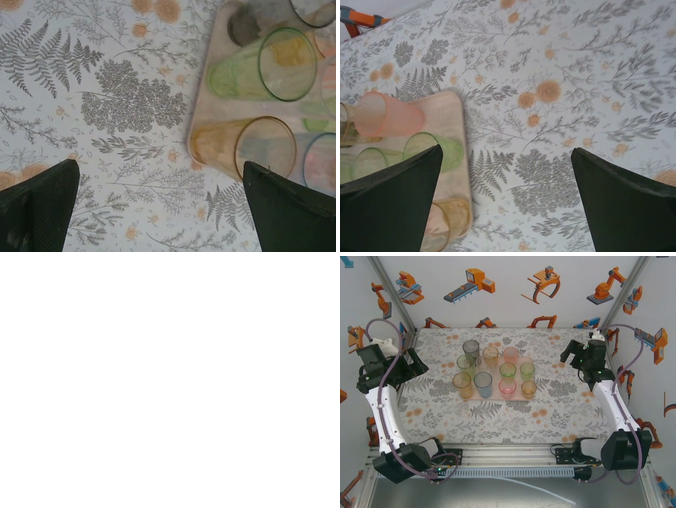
[request] How far would I have to move to get from the surface at column 179, row 153 to the surface at column 332, row 214 in a straight line in cm? Round it.
[reply] 34
[request] How far would I have to move to get from the tray at pixel column 203, row 114 to the surface at column 277, row 10 in a straight line in cm? Round it.
[reply] 17
[request] How far would I have to move to get from the surface at column 189, row 41 to the surface at column 264, row 110 in a straight line in cm? Round it.
[reply] 18
[request] How far would I have to move to get from the surface at column 18, row 81 to the surface at column 269, row 173 in a straight line in cm? Round it.
[reply] 33
[request] Could you estimate how much farther the tray at pixel column 203, row 114 is from the camera than the surface at column 332, row 214 in cm? Round it.
[reply] 35
[request] Depth order question: does the surface at column 189, row 41 come after the surface at column 277, row 10 going away from the camera? Return a boolean.
[reply] true
